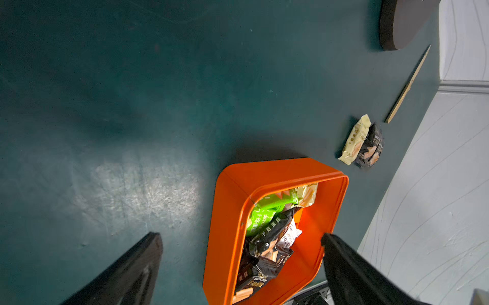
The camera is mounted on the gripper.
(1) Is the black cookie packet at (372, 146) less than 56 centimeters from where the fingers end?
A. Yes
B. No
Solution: A. Yes
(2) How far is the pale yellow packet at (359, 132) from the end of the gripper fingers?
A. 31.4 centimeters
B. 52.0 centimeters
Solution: A. 31.4 centimeters
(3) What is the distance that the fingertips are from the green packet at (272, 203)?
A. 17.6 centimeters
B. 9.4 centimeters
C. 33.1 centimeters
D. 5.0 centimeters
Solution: B. 9.4 centimeters
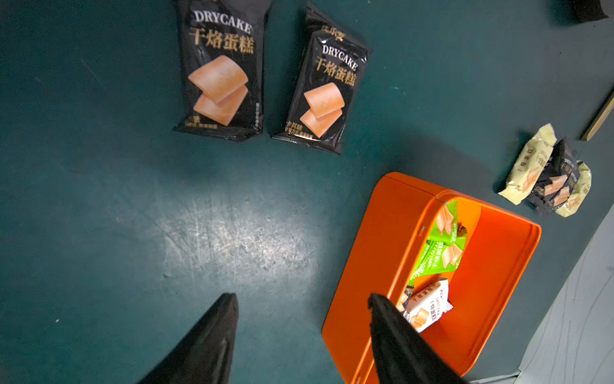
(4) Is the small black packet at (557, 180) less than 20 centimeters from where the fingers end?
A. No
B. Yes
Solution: A. No
